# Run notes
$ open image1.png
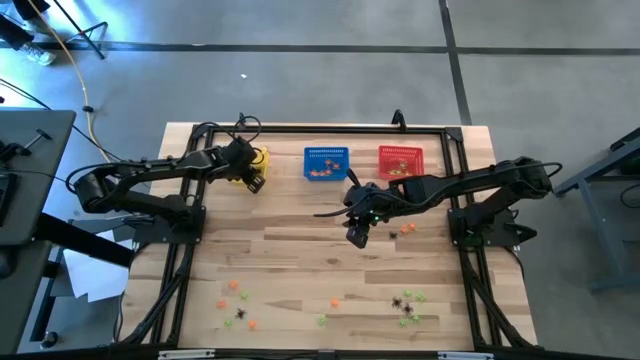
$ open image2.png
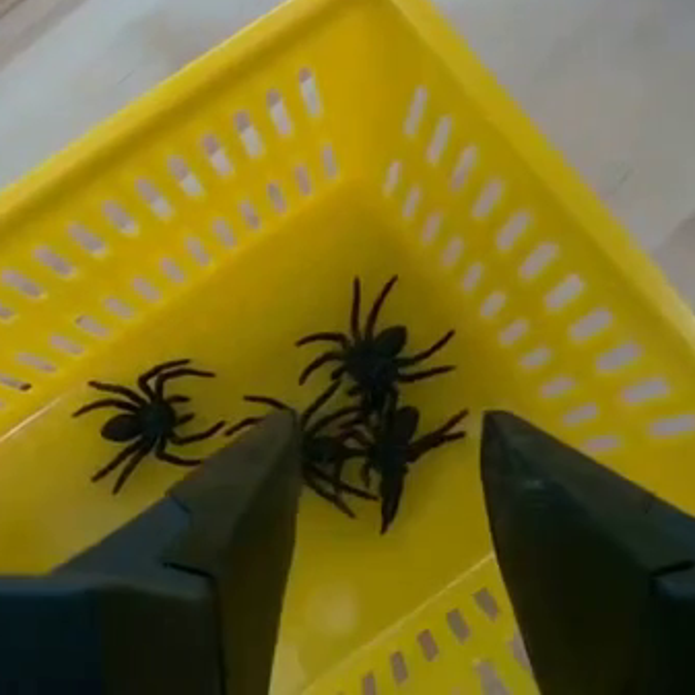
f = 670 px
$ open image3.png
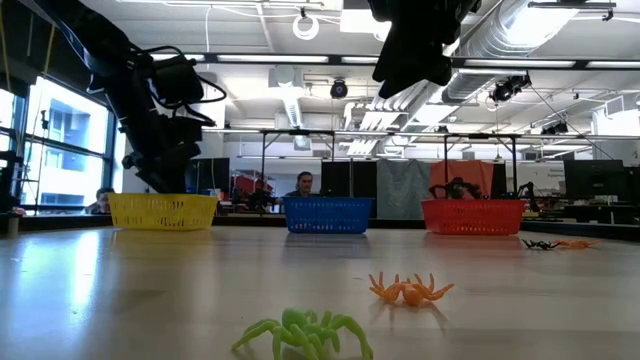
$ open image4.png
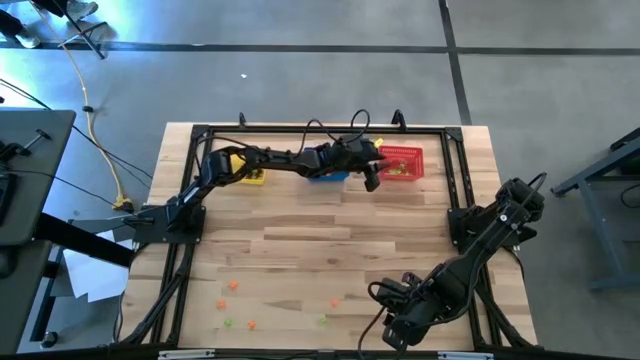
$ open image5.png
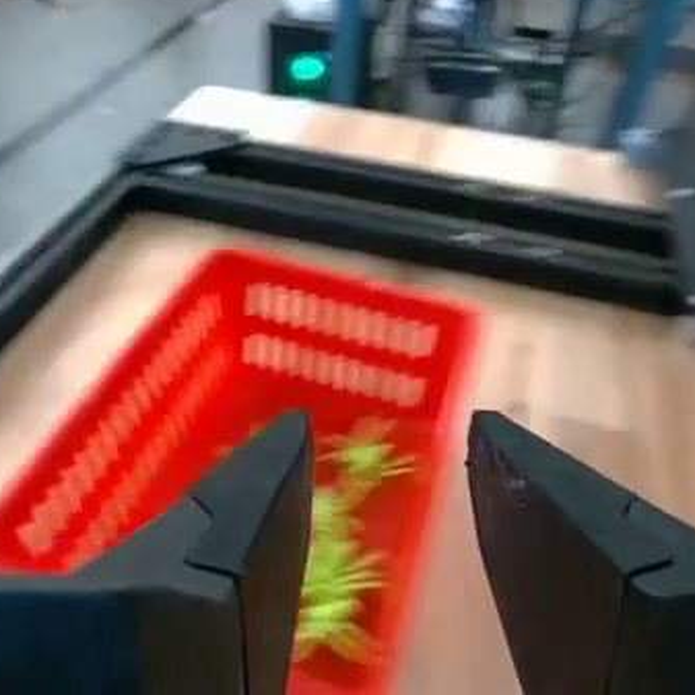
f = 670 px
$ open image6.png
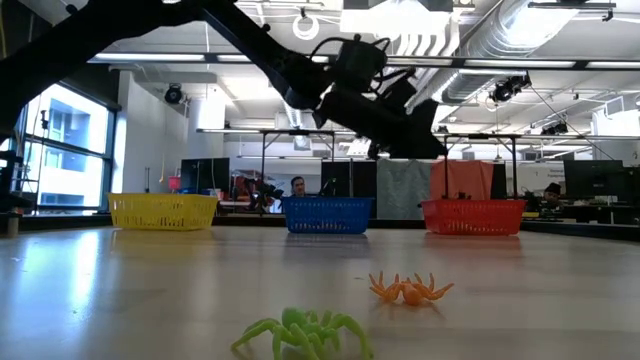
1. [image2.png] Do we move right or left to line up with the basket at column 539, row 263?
right
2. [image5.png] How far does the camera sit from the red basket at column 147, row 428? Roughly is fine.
about 24 centimeters
